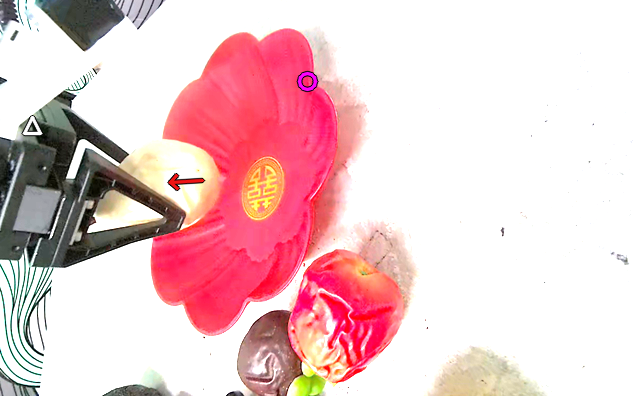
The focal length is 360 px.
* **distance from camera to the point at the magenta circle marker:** 11.5 inches
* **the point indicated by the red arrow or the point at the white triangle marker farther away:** the point indicated by the red arrow
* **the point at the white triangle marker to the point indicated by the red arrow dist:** 3.1 inches
